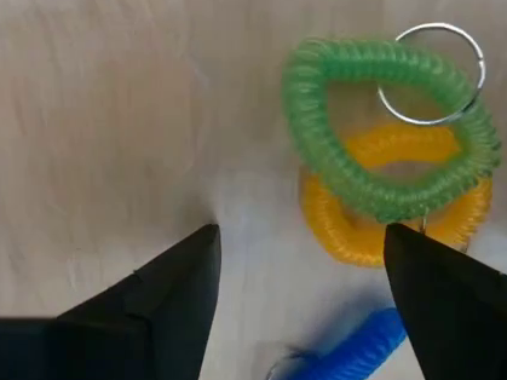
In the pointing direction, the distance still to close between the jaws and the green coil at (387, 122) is 0.007 m.
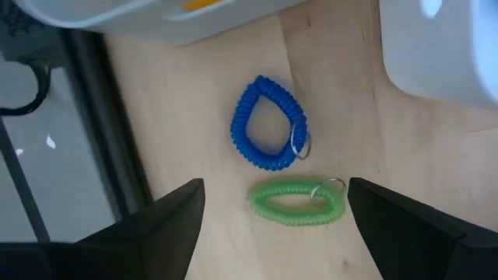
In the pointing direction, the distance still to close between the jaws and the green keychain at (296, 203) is 0.041 m.
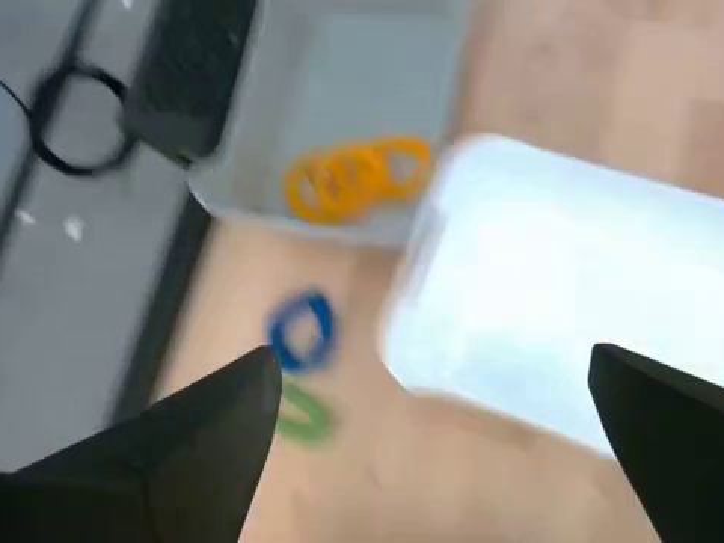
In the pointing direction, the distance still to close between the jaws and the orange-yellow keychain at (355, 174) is 0.243 m.
